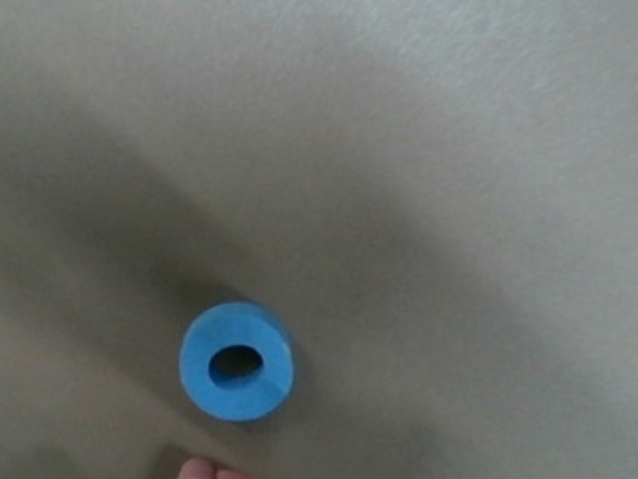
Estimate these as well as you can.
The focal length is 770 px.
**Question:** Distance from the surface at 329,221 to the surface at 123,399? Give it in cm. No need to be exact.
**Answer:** About 6 centimetres.

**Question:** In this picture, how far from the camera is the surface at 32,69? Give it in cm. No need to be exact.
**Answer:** About 15 centimetres.

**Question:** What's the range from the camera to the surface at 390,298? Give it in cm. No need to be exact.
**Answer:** About 17 centimetres.

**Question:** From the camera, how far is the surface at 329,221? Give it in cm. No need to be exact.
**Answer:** About 16 centimetres.

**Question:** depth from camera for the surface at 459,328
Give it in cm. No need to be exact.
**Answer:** About 17 centimetres.

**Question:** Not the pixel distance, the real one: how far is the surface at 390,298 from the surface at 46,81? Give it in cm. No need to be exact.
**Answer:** About 9 centimetres.

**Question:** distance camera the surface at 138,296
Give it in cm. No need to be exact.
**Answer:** About 16 centimetres.

